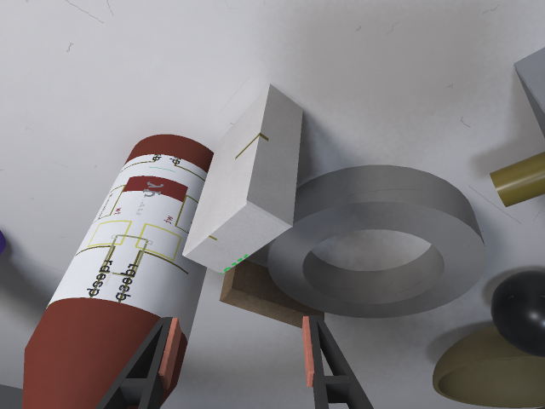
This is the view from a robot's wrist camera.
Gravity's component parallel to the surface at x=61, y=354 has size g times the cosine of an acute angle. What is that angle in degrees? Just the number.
25
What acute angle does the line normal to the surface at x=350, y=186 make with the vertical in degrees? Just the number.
90
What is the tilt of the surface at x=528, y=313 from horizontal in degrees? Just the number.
66
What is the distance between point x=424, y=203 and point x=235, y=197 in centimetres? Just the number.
9.2
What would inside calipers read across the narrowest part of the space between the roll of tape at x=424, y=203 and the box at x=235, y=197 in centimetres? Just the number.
3.0
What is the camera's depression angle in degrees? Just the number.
41
